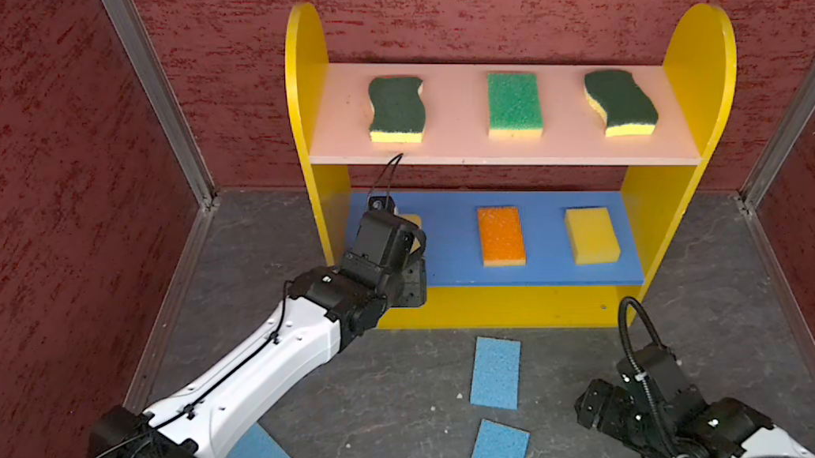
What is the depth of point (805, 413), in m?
0.933
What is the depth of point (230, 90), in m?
1.079
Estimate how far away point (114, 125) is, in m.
0.954
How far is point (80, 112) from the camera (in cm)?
86.4
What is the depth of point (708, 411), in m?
0.619
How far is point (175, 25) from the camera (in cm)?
97.6
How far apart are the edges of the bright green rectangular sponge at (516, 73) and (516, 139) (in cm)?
11.4
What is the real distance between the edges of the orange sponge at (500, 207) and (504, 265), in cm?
10.9
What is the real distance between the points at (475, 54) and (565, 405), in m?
0.619
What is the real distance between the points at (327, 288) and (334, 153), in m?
0.199
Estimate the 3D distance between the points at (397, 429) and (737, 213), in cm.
83.8
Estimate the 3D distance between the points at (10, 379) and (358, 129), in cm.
55.0
